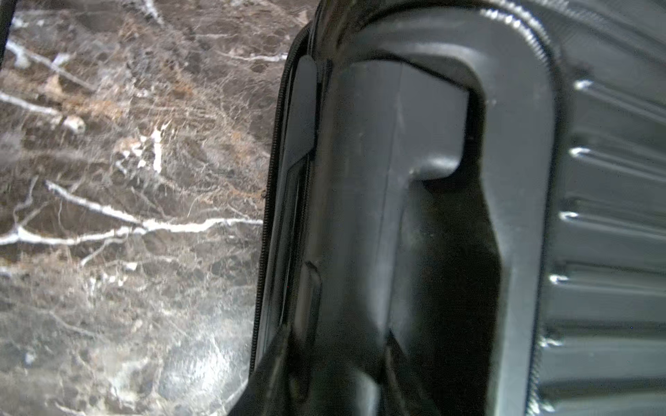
Q1. Which is further off, the point at column 558, row 134 or the point at column 131, row 196?
A: the point at column 558, row 134 B: the point at column 131, row 196
A1. B

Q2. Compute the depth of the point at column 53, row 277 in camera coordinates.
A: 8.4 inches B: 17.9 inches
A2. A

Q3. Distance of the point at column 131, row 196 relative to the point at column 111, row 53?
A: 5.2 inches B: 10.7 inches
A3. A

Q4. If you measured straight from the point at column 232, row 147 to the point at column 224, row 83 with a ruler, what would you get?
A: 2.6 inches B: 1.8 inches C: 3.7 inches D: 5.4 inches
A4. A

Q5. Let me know the depth of the point at column 232, row 147.
A: 9.9 inches B: 6.3 inches C: 4.1 inches D: 15.4 inches
A5. A

Q6. I'd like the distance from the camera to the point at column 88, row 71.
A: 4.1 inches B: 8.7 inches C: 18.7 inches D: 40.1 inches
A6. B

Q7. What is the distance between the camera and the point at column 224, row 83?
A: 17.3 inches B: 9.9 inches C: 53.3 inches D: 30.4 inches
A7. B

